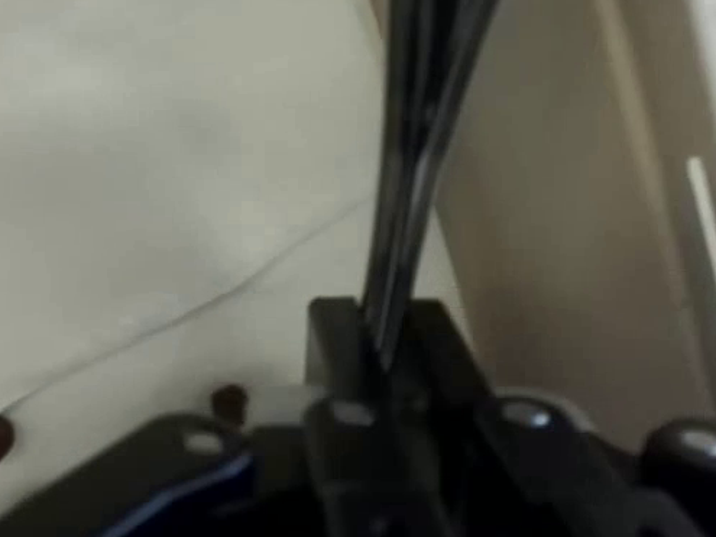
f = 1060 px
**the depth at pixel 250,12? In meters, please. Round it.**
0.18 meters.

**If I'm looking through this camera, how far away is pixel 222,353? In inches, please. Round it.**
8 inches.

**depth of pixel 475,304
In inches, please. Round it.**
9 inches.

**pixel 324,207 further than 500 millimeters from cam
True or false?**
False.

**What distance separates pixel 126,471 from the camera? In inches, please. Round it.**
4 inches.

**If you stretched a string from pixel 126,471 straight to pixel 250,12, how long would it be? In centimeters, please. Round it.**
9 centimeters.

